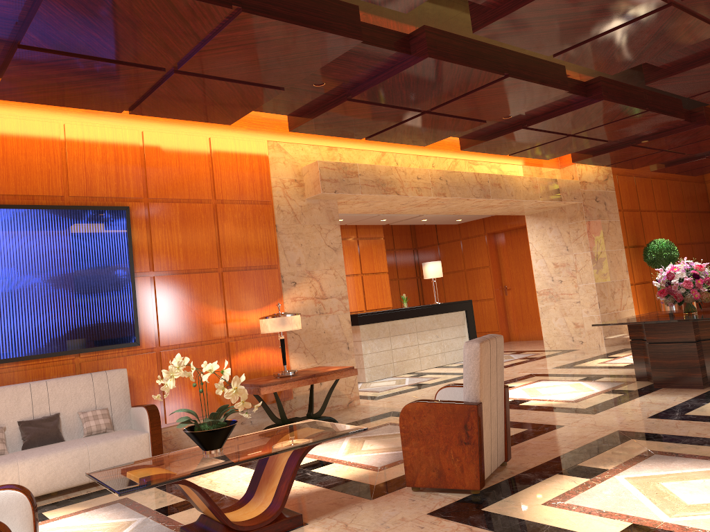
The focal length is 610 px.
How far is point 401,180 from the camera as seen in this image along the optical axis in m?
8.67

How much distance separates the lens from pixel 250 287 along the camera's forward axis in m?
7.26

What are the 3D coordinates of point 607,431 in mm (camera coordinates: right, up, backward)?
(2101, -1585, -5108)

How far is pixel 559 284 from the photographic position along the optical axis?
1207 cm

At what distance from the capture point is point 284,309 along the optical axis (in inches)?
298

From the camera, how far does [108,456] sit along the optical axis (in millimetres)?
5277

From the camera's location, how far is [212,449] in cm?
371

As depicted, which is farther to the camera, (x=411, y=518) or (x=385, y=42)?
(x=385, y=42)

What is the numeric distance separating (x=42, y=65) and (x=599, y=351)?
9679mm

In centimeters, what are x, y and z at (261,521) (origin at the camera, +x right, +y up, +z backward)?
(-55, -163, -358)

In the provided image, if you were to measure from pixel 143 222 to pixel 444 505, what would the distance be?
4.36m

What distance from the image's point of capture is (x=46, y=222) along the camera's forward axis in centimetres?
591

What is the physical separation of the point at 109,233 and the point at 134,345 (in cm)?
117

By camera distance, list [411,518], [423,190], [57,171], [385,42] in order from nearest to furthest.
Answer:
[411,518] → [385,42] → [57,171] → [423,190]

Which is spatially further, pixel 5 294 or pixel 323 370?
pixel 323 370

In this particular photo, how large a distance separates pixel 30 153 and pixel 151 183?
1200 mm

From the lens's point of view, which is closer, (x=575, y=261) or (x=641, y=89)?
(x=641, y=89)

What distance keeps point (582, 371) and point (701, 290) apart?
2280mm

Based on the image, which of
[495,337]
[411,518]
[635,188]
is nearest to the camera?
[411,518]

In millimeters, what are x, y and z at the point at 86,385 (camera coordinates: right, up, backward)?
(-2491, -1337, -5696)

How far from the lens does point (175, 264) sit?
22.0 ft

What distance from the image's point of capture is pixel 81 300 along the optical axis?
6000mm

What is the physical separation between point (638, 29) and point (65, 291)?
18.6ft
